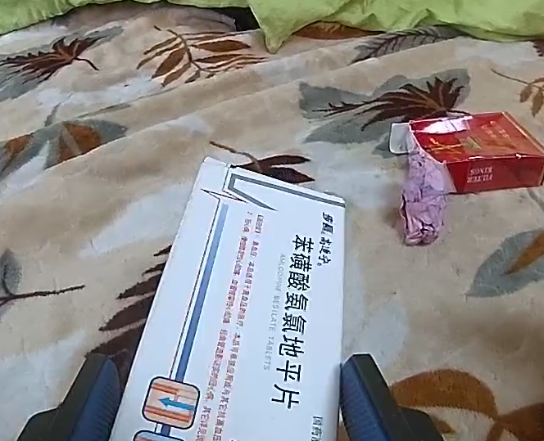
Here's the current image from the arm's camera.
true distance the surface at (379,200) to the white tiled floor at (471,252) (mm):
no white tiled floor in view
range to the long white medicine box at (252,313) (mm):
129
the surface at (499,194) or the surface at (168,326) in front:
surface at (168,326)
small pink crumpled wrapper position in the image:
(424,199)
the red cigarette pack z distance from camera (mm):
268
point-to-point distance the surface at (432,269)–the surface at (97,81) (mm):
324
